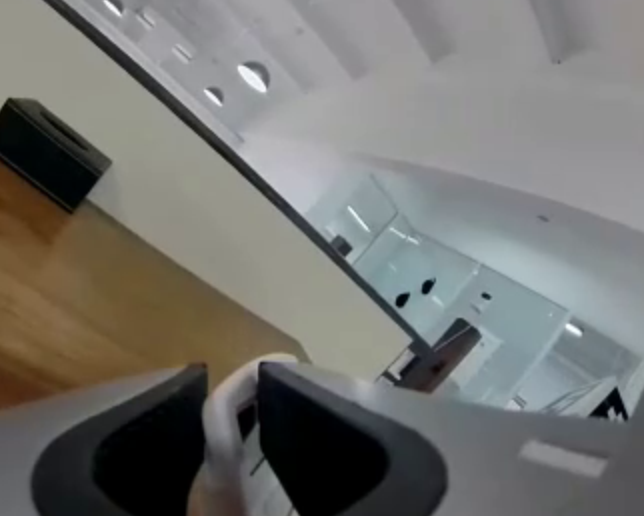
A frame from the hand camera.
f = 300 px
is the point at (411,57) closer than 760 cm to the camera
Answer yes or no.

Yes.

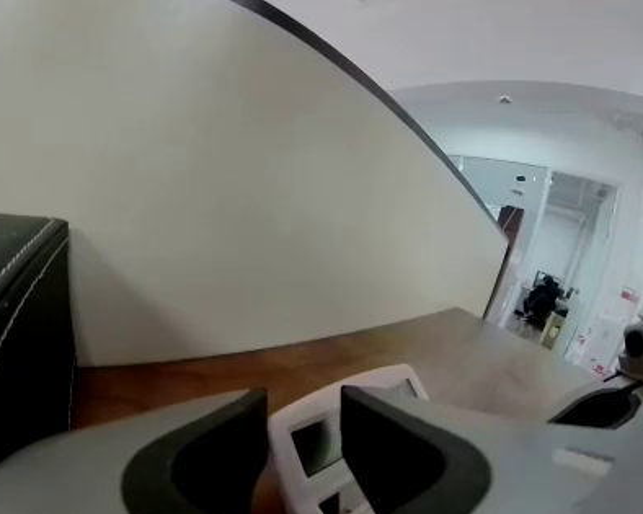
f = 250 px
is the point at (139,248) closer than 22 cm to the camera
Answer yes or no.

Yes.

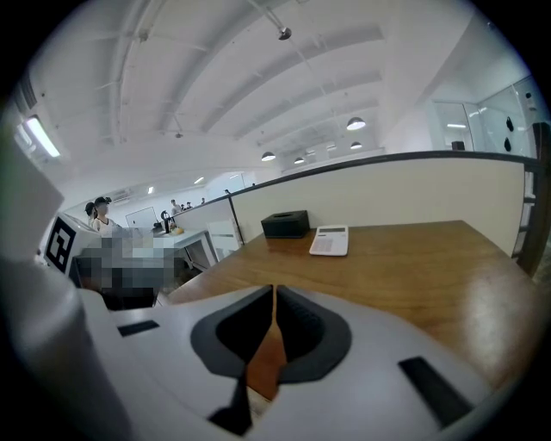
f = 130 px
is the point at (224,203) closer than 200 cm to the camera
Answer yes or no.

Yes.

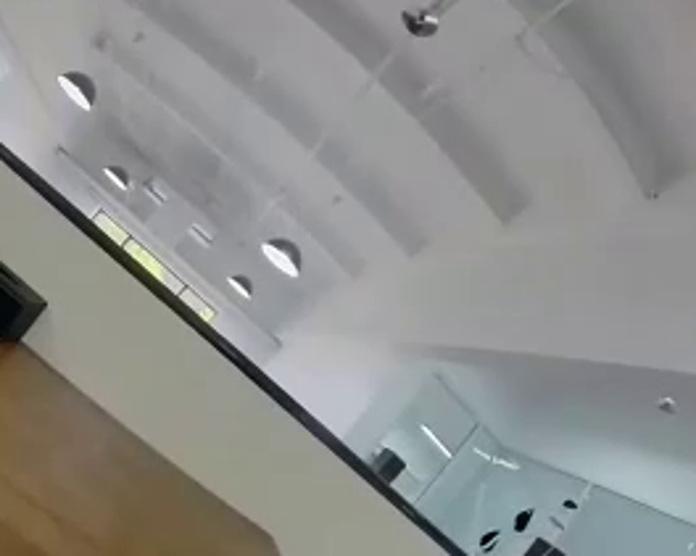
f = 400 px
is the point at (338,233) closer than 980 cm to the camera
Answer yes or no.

Yes.

